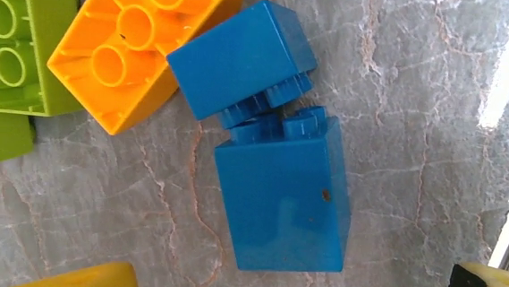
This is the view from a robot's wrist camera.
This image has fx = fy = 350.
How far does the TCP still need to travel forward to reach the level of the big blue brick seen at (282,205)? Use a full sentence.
To be level with the big blue brick seen at (282,205), the gripper must still advance 0.010 metres.
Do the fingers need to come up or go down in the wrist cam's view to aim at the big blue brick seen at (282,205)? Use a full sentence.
For pointing at the big blue brick seen at (282,205), the required shift in the wrist image is up.
